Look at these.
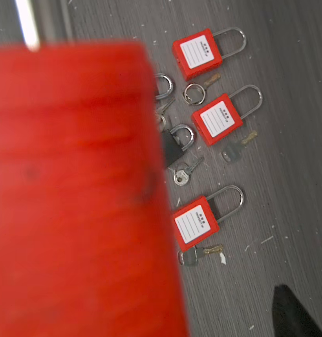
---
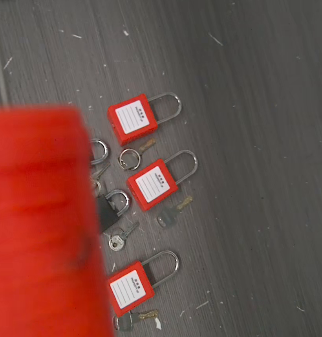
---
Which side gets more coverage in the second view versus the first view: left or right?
Right.
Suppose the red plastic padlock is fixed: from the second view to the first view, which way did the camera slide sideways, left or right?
Left.
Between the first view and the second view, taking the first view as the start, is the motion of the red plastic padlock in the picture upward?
No.
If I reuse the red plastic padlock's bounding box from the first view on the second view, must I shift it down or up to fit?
Down.
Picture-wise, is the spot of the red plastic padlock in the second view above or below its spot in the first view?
Below.
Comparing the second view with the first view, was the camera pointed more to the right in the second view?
Yes.
